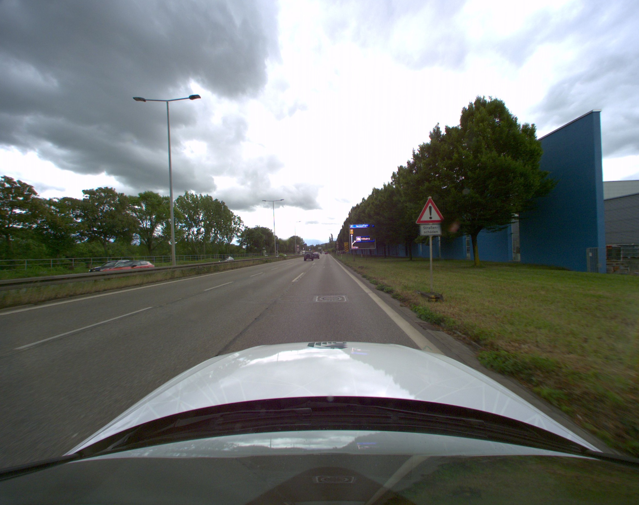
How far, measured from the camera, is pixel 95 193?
108 feet

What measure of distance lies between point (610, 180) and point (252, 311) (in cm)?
6346

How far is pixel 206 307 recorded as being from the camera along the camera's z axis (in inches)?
271

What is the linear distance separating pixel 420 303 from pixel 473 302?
1.25 m

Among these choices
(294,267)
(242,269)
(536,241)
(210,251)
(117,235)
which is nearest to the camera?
(536,241)

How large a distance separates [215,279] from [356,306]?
1042cm

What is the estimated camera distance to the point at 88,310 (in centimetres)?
649

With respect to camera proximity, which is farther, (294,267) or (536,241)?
(294,267)

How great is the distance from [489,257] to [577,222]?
26.8 ft

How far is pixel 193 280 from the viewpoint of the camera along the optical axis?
1375cm

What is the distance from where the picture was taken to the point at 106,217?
33.4 m

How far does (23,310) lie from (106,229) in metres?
35.7

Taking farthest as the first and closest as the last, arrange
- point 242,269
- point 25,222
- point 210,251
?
point 210,251 → point 25,222 → point 242,269

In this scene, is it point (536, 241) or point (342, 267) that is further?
point (342, 267)

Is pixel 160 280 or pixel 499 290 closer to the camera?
pixel 499 290

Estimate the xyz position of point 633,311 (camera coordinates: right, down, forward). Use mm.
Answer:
(5837, 1119, 4504)

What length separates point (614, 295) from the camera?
5683mm

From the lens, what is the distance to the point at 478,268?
14.1 metres

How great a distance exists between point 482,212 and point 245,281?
13.6 metres

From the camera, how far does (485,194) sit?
12.9 meters

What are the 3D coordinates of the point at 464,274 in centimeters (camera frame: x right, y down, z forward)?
(678, 113, 1150)

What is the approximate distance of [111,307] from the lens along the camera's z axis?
273 inches

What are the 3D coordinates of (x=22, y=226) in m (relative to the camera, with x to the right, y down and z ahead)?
(-37.15, -2.99, 29.44)
